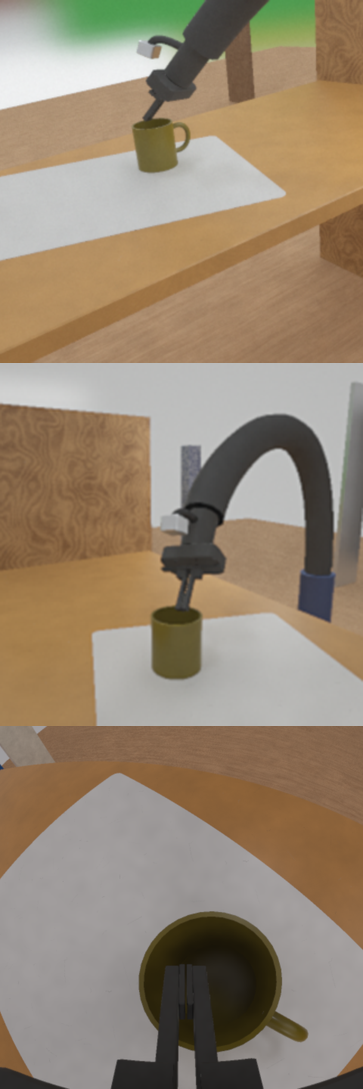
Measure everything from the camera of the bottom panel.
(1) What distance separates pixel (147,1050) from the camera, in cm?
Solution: I'd say 17.3 cm.
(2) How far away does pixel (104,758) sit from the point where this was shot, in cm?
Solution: 150.2 cm.
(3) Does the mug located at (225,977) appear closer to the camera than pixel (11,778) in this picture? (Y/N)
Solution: Y
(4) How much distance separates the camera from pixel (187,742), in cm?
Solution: Somewhere near 137.1 cm.
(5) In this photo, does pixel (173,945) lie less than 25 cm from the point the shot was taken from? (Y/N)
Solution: Y
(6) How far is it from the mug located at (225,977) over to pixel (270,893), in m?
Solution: My estimate is 0.091 m.
